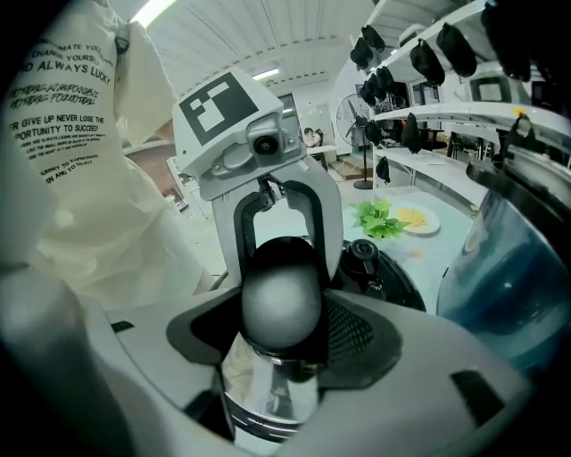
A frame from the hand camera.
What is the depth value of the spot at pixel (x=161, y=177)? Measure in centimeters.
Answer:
336 cm, roughly.
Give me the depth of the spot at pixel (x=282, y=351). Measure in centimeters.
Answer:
Approximately 7 cm.
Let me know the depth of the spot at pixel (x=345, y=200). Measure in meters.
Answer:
Somewhere near 1.86 m.
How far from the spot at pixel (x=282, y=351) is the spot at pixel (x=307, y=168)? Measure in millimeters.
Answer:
Around 145 mm.
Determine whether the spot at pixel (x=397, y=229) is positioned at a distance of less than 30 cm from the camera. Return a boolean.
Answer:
True
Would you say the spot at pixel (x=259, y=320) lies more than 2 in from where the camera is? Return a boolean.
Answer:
True
